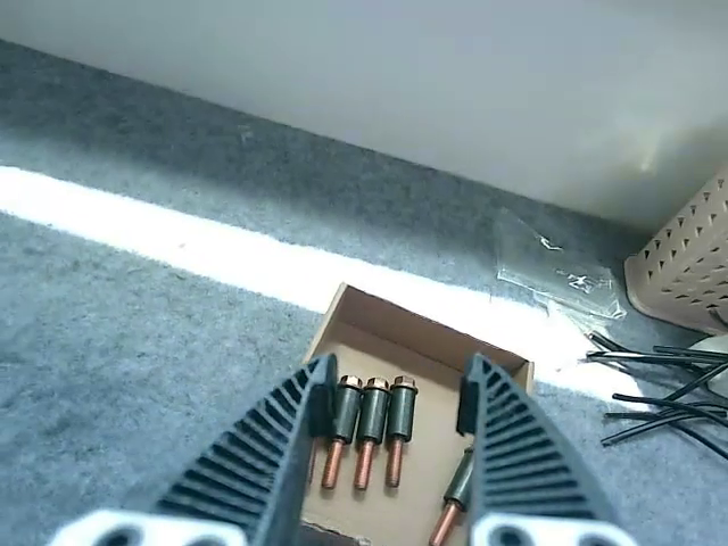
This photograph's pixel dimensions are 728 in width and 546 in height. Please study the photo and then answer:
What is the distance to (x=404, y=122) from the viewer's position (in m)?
0.500

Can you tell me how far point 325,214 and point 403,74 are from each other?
14.3 centimetres

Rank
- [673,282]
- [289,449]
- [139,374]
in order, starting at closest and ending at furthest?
1. [289,449]
2. [139,374]
3. [673,282]

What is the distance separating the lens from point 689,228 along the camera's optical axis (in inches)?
17.75

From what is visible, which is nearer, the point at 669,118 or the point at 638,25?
the point at 638,25

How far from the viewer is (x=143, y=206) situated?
0.418 meters

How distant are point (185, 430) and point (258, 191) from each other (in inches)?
8.56

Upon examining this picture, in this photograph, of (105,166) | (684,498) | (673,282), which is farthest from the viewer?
(673,282)

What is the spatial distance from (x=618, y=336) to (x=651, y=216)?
16.1 centimetres

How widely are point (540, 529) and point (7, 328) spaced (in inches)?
14.71

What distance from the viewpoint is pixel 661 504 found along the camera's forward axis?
387 millimetres

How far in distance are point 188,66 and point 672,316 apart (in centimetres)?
51.8

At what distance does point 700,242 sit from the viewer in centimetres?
43.3

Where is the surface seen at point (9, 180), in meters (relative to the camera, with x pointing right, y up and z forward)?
(-0.286, 0.073, 0.400)

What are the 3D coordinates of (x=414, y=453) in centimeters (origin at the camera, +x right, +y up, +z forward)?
(2.6, -12.5, 35.8)

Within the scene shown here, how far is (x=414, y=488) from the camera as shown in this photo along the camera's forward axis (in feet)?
1.130

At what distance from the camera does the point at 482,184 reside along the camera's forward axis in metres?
0.544

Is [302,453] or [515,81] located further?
[515,81]

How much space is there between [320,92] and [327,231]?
138 mm

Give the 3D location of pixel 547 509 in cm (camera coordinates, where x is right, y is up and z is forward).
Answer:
(2.7, -3.7, 8.1)

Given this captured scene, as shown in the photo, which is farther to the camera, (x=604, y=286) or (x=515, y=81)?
(x=604, y=286)

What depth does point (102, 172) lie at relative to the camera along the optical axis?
0.427 metres

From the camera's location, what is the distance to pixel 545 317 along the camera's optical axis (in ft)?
1.516
